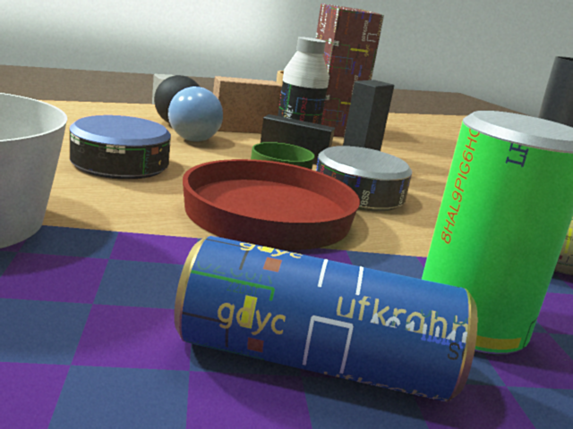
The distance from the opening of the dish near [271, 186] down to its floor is 1.7 centimeters.
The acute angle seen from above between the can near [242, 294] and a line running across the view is 10 deg.
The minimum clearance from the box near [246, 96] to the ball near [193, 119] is 2.6 centimeters.
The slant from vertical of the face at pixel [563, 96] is 1 deg.
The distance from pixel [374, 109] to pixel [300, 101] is 9.8 centimeters.
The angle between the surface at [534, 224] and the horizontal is 90 deg.
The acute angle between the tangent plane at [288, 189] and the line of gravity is 89 deg.
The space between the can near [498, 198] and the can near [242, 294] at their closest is 1.4 centimeters.
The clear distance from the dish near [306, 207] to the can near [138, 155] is 4.1 centimeters.
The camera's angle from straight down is 69 deg.
